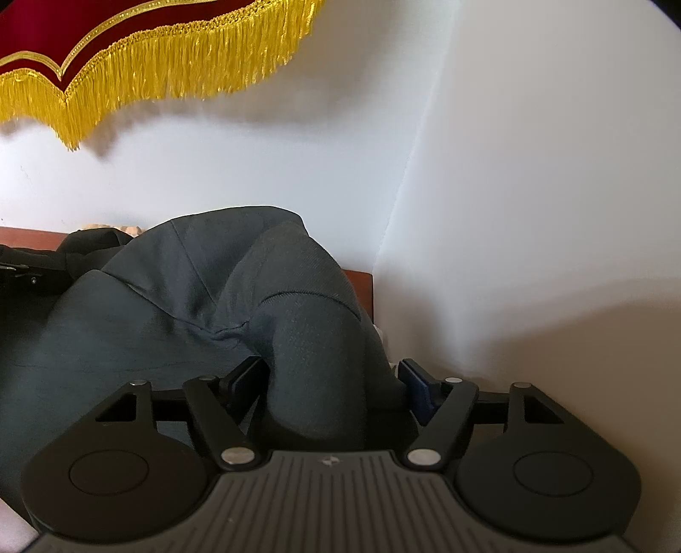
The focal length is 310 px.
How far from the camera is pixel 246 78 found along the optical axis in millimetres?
222

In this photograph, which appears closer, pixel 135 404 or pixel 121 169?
pixel 135 404

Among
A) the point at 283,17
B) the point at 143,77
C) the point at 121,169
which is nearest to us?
the point at 283,17

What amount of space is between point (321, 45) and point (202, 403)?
0.285m

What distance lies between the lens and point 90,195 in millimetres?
321

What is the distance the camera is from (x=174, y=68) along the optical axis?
0.208m

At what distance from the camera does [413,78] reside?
0.241m

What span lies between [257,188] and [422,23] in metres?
0.243

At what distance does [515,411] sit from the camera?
0.071 metres

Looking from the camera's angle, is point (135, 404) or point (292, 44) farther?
point (292, 44)

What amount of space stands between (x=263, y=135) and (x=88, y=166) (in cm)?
24.1

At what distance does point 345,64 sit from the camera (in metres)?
0.233

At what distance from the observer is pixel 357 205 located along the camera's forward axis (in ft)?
1.151

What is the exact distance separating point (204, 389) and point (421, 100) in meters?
0.297

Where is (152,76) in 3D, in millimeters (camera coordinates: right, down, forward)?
(-172, -200, 213)

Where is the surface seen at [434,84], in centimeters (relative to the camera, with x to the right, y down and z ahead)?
(9.6, -19.2, 24.3)

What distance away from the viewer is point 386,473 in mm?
52

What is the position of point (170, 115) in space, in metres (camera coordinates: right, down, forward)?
(-0.166, -0.175, 0.256)

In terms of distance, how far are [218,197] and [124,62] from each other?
0.638 ft

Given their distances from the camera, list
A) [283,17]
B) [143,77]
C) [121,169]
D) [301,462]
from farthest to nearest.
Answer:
[121,169]
[143,77]
[283,17]
[301,462]

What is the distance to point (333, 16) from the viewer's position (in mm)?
199

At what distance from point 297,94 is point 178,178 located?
0.526 feet

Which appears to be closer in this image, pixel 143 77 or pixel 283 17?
pixel 283 17
